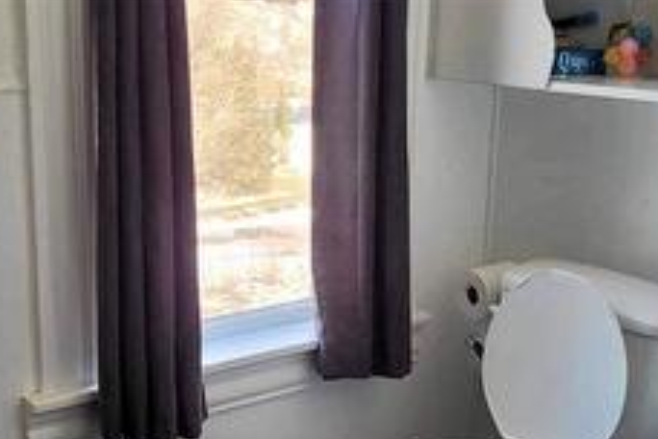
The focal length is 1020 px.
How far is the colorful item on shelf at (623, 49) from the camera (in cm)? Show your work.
Opposite edges: (626, 20), (626, 79)
True size ~ 12.2 cm
Apparent size = 79 - 20 = 59 px
Depth = focal length * true size / apparent size = 1020 * 12.2 / 59 = 210.9 cm
